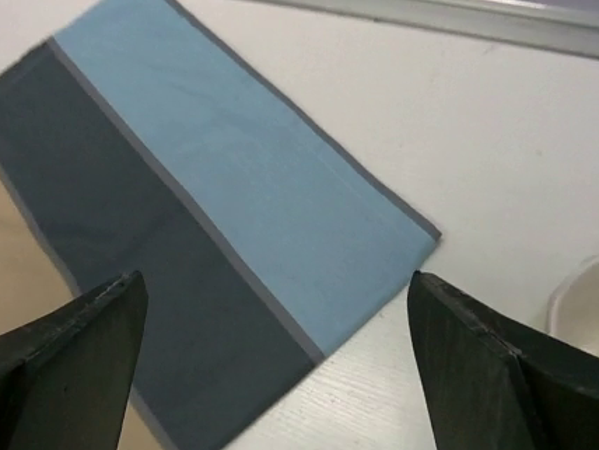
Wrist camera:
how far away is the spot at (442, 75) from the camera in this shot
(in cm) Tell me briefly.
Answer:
The estimated depth of the spot at (442, 75) from the camera is 44.3 cm.
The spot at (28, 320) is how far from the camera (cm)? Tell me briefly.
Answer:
Relative to the camera, the spot at (28, 320) sits at a depth of 40.7 cm.
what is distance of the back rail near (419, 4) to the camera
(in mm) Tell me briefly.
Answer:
The back rail near (419, 4) lies at roughly 477 mm from the camera.
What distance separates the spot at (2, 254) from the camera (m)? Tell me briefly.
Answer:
Relative to the camera, the spot at (2, 254) sits at a depth of 0.432 m.
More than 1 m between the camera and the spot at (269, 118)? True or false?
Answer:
False.
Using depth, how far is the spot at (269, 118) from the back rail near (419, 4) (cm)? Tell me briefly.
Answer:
The 3D distance between the spot at (269, 118) and the back rail near (419, 4) comes to 16.8 cm.
